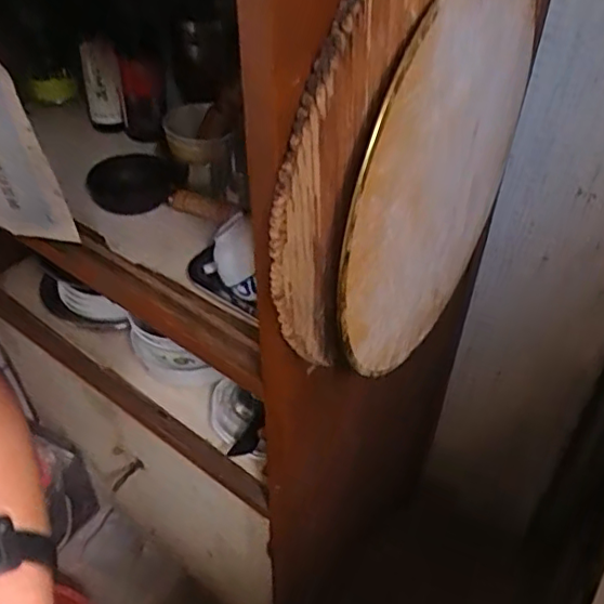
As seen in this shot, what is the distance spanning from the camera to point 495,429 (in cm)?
116.1

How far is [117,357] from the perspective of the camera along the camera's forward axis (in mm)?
994

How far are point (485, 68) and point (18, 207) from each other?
48.7 cm

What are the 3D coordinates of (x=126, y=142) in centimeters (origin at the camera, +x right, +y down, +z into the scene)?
(-26.7, -24.2, 98.3)

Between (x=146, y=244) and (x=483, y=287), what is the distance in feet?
1.804

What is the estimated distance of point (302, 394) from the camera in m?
0.721

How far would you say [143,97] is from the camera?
931 millimetres

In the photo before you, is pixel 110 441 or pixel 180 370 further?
pixel 110 441

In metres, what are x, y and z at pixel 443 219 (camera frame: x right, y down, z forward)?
(0.140, -0.082, 0.637)

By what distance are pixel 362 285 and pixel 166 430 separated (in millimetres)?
514

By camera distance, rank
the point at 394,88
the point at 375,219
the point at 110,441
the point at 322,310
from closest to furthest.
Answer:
the point at 394,88, the point at 375,219, the point at 322,310, the point at 110,441

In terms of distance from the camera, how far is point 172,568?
1320 mm

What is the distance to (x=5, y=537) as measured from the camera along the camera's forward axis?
1.333 feet

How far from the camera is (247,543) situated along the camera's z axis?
0.970 meters

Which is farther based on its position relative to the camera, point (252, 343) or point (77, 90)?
point (77, 90)

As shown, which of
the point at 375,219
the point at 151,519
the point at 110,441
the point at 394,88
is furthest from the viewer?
the point at 151,519

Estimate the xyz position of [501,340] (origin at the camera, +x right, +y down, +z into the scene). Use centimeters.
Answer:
(33.6, 6.5, 108.2)

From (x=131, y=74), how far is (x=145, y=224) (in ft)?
0.763

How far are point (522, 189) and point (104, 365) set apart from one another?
0.679m

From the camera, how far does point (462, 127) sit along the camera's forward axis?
59.8 centimetres

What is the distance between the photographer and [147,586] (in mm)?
1296

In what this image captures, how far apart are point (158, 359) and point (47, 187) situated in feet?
1.200
